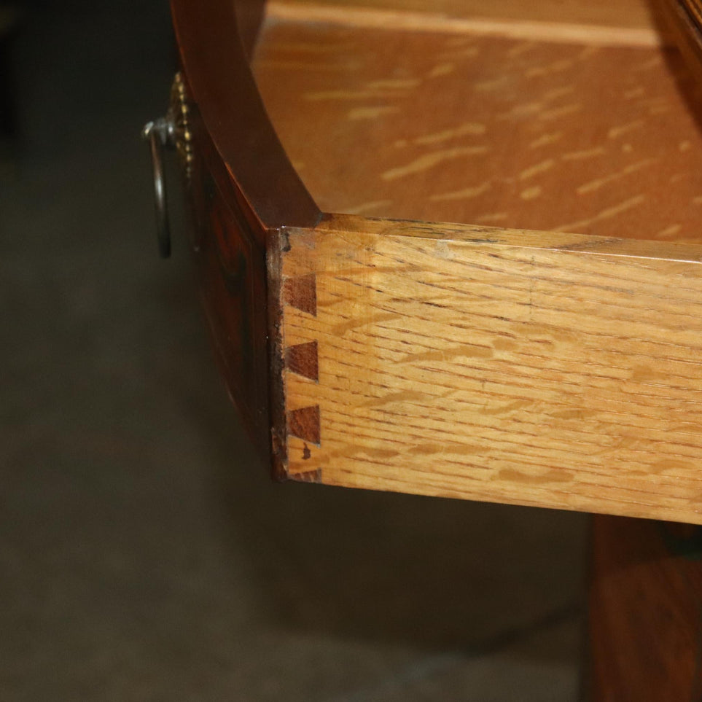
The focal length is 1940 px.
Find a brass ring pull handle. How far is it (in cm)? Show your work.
Location: (157, 144)
Opposite edges: (159, 118), (162, 257)
Size in the image = sqrt((162 - 159)^2 + (257 - 118)^2) = 139 px
Physical size: about 5.3 cm
Depth = focal length * physical size / size in the image = 1940 * 5.3 / 139 = 74.0 cm
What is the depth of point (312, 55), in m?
0.84
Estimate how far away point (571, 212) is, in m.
0.74
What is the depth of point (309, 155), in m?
0.76
